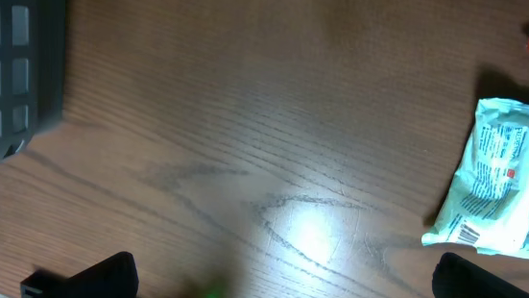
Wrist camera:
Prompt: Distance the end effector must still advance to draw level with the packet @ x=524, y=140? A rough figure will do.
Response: Approximately 11 cm

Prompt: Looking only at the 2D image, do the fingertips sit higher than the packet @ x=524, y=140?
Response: No

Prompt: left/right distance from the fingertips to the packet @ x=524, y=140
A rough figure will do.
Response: 15 cm right

